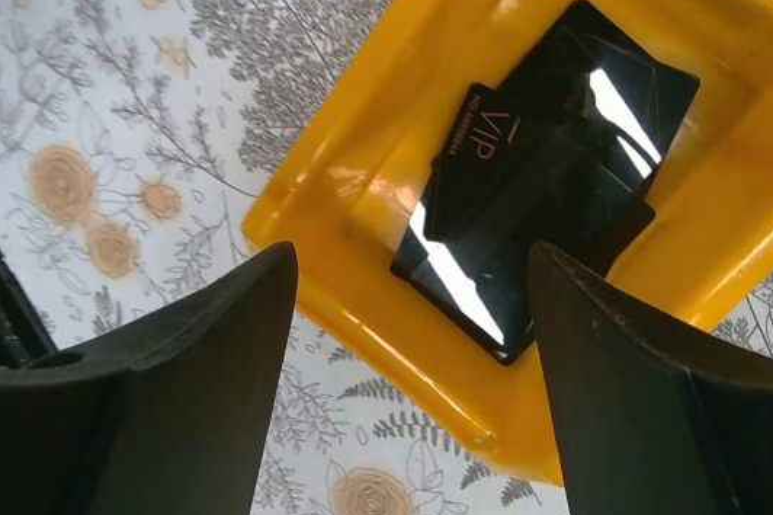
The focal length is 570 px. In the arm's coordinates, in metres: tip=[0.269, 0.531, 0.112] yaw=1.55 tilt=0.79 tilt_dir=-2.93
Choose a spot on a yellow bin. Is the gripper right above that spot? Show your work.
Yellow bin: at (765, 115)
Going straight down, the gripper lands at: (459, 209)
Gap right in the image ≈ 0.104 m
Gap up in the image ≈ 0.037 m
Image right, in the arm's axes = (cos(yaw), sin(yaw)) = (cos(1.55), sin(1.55)) = (0.021, 1.000)
Image up, in the arm's axes = (-sin(yaw), cos(yaw)) = (-1.000, 0.021)
Move = gap right · image right + gap up · image up = 0.104 · (0.021, 1.000) + 0.037 · (-1.000, 0.021) = (-0.035, 0.105) m
New position = tip + move = (0.269, 0.531) + (-0.035, 0.105) = (0.234, 0.636) m
Length of the move = √((-0.035)² + 0.105²) = 0.111 m
Lined up (within 0.02 m)? 0.111 ≥ 0.02, so no
